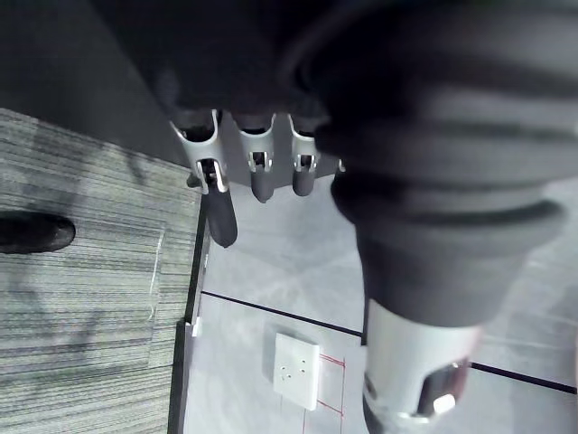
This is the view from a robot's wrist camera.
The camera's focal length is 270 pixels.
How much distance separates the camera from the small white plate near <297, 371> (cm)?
41.3 cm
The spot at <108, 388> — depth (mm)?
551 mm
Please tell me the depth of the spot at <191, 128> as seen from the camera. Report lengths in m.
0.112 m
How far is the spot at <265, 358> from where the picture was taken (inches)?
18.5 in
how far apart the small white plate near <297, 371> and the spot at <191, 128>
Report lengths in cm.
39.9 cm
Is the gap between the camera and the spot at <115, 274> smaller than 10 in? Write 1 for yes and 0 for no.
0
